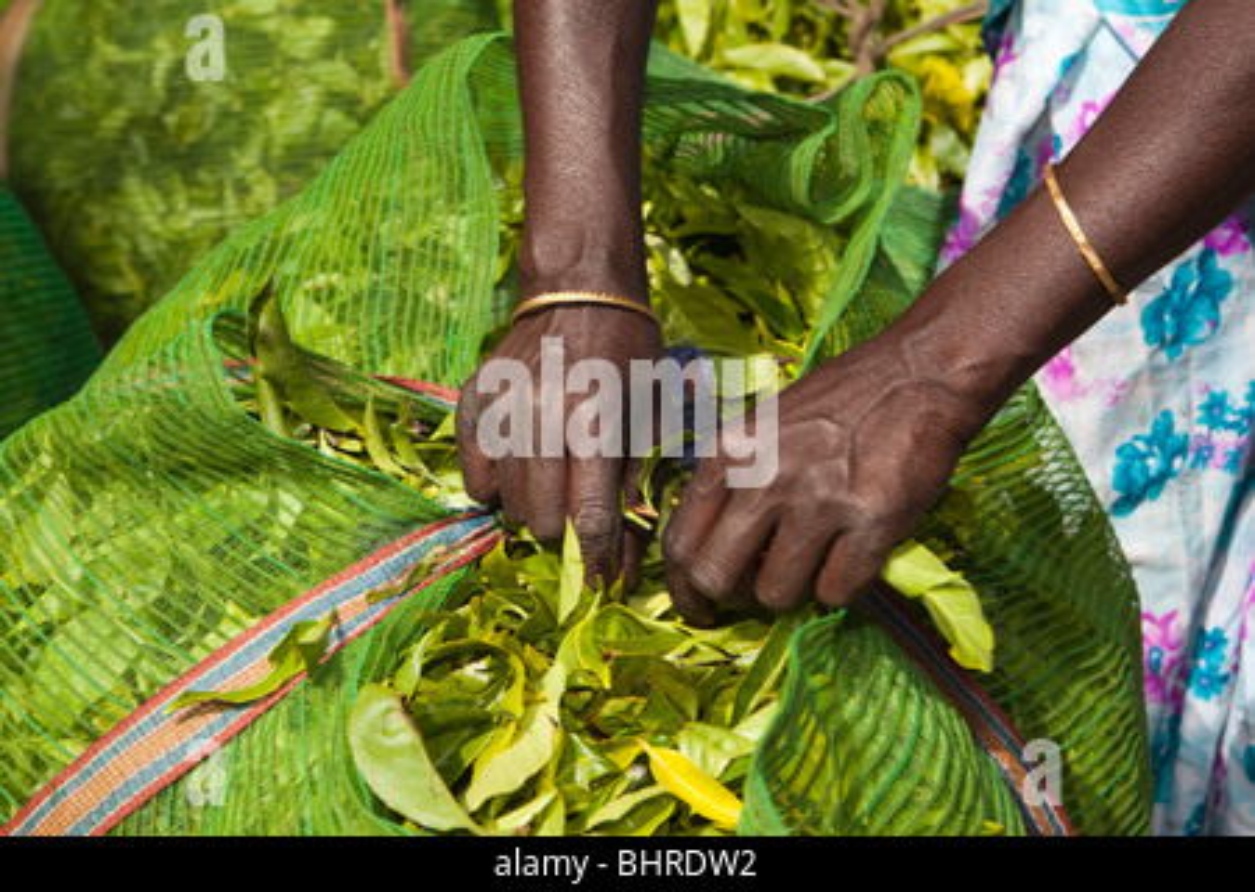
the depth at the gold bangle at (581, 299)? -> approx. 917 mm
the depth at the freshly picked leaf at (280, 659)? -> approx. 848 mm
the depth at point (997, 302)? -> approx. 826 mm
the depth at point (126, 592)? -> approx. 906 mm
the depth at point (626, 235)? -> approx. 942 mm
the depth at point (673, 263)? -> approx. 1076 mm
